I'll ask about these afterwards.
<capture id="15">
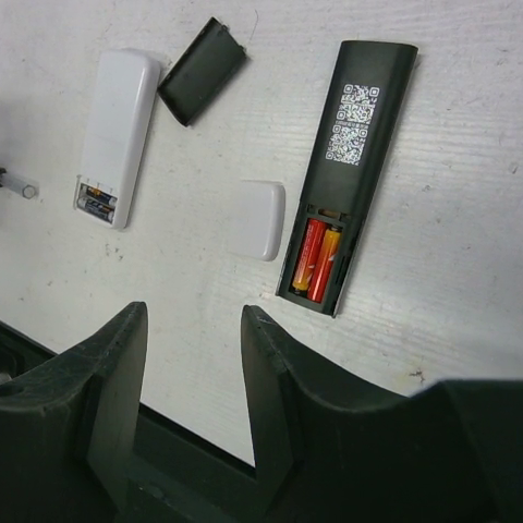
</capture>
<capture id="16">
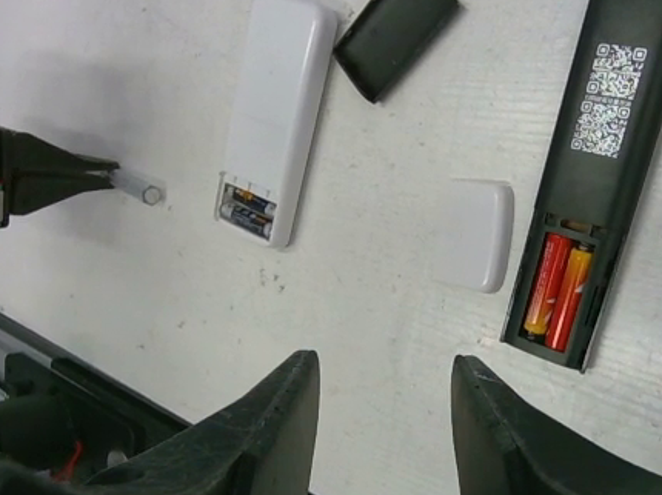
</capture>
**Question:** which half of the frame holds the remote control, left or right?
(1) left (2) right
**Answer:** 2

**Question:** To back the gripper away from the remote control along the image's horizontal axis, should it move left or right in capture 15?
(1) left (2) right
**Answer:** 1

